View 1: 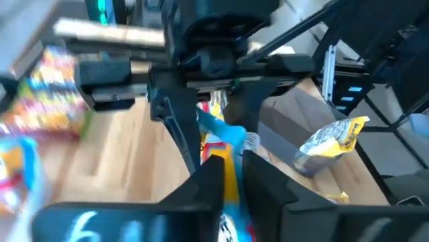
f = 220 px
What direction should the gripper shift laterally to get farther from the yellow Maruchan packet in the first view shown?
left
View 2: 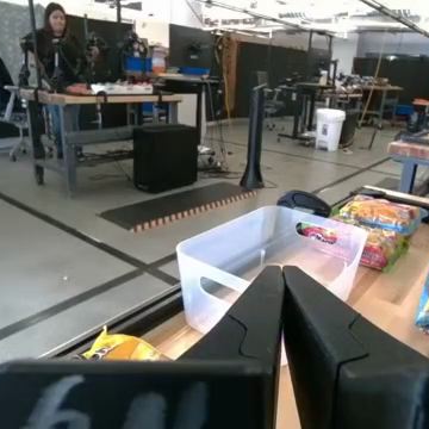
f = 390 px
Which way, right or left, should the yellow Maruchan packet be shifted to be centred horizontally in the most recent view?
right
